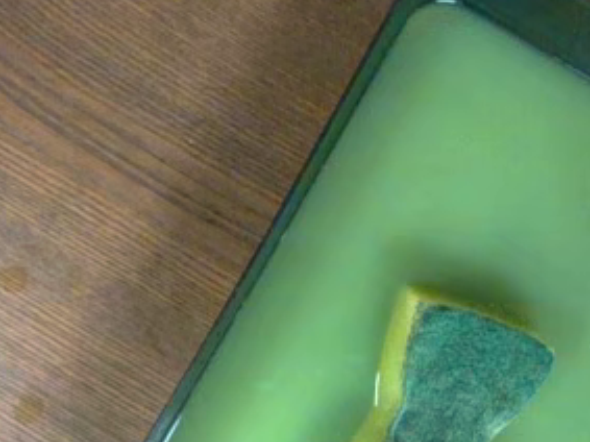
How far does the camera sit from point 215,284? The depth is 260 millimetres.
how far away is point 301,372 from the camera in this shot I'd say 259 millimetres.
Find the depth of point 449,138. Point 449,138 sits about 262 millimetres away.
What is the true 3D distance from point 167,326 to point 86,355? Just about 33 millimetres.
